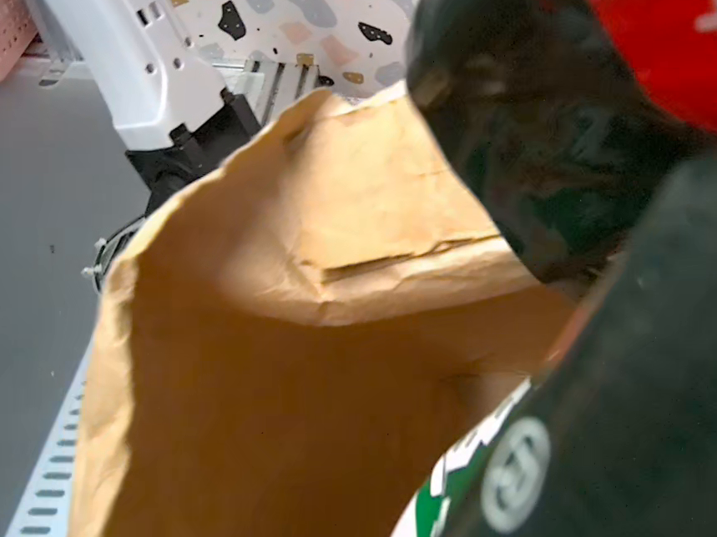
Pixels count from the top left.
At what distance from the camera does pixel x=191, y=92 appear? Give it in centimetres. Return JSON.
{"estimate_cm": 37.4}
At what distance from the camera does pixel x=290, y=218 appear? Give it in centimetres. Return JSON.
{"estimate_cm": 16.3}
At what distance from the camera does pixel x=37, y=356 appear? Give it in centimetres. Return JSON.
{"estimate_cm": 46.3}
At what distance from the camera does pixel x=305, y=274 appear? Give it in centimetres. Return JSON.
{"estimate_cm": 16.3}
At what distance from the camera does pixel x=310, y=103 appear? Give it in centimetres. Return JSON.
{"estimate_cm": 16.1}
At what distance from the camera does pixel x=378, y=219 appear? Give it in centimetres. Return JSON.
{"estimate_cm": 15.6}
